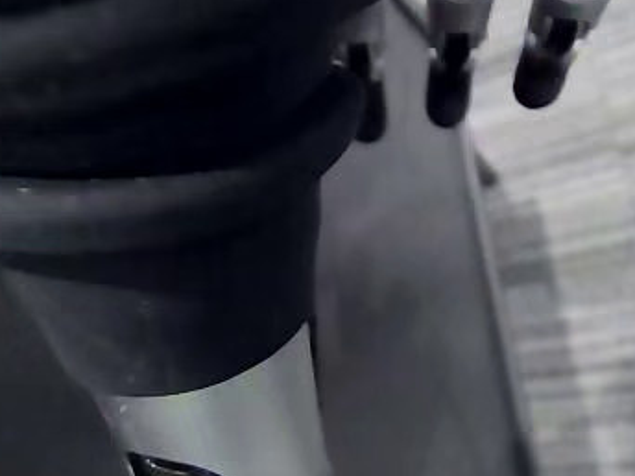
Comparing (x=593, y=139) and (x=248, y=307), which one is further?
(x=593, y=139)

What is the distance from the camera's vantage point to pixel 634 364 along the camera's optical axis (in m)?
0.535

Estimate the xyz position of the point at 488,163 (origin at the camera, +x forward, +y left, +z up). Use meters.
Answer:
(0.639, -0.204, 0.088)

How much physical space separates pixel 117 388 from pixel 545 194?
1.954ft

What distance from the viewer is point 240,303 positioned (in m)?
0.068

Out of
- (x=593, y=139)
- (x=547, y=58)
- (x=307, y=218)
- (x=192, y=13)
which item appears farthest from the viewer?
(x=593, y=139)

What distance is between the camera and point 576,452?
56.6 cm

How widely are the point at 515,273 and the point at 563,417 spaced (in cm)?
15.7

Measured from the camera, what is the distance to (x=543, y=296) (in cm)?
59.2

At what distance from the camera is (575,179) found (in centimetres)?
57.5

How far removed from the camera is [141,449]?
74 mm

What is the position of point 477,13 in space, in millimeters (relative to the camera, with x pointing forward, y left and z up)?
(139, -42, 59)

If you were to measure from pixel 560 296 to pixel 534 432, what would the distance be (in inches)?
5.84

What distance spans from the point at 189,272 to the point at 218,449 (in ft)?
0.083

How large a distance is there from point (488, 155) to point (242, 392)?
24.25 inches

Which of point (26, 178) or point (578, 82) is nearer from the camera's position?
point (26, 178)

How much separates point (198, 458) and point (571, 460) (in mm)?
604

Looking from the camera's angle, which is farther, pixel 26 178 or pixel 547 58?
pixel 547 58

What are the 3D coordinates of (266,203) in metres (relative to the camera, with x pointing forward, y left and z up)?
(0.062, 0.005, 0.004)

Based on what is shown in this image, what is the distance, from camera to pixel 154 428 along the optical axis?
73 mm

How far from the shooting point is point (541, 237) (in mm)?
596

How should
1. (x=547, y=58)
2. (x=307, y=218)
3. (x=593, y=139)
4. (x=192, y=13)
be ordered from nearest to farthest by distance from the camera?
(x=192, y=13) → (x=307, y=218) → (x=547, y=58) → (x=593, y=139)

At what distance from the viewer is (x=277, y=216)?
6.4cm
